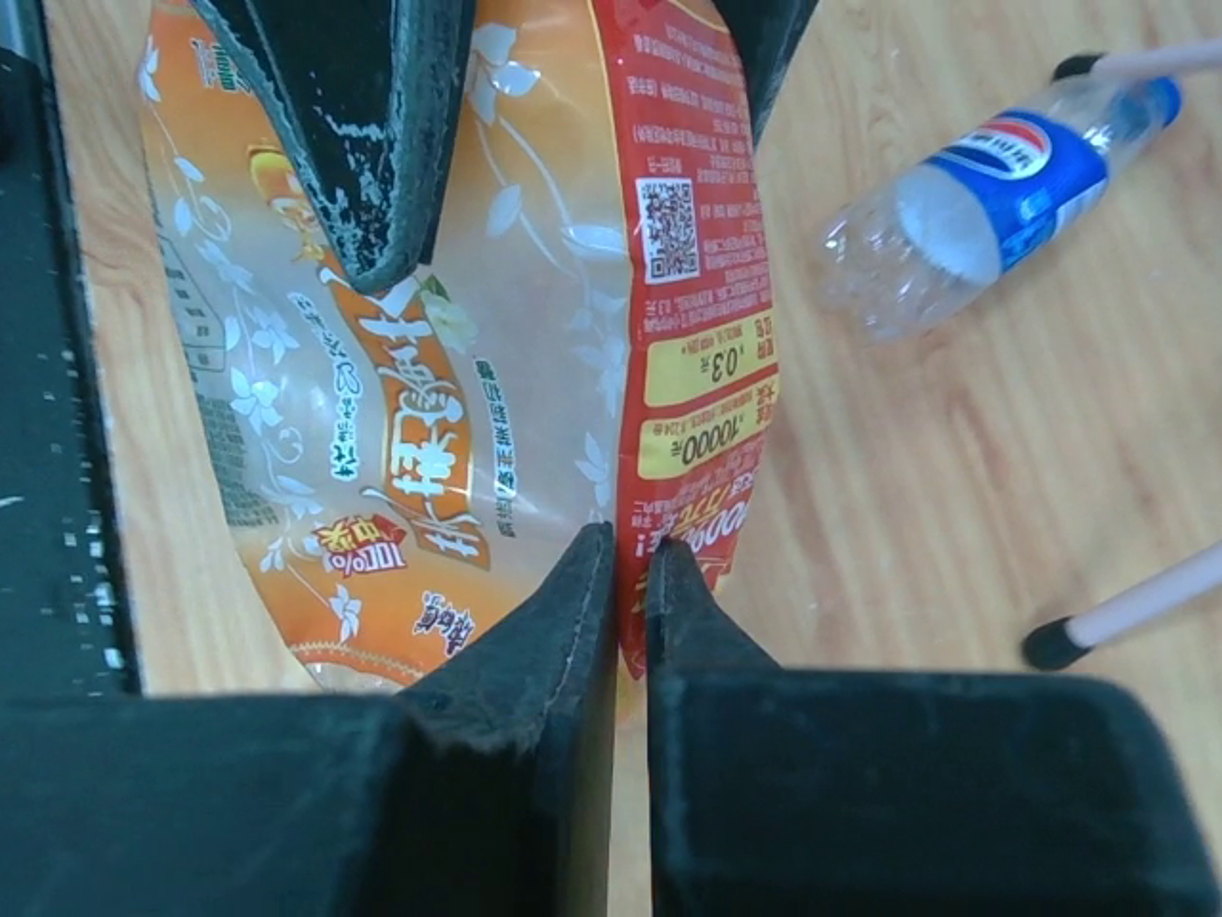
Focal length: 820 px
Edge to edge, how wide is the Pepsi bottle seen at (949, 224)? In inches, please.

2.4 inches

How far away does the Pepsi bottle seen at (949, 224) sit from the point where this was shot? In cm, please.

35.9 centimeters

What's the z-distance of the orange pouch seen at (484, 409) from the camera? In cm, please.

13.7 centimeters

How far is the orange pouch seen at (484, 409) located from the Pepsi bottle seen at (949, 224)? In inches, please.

11.2 inches

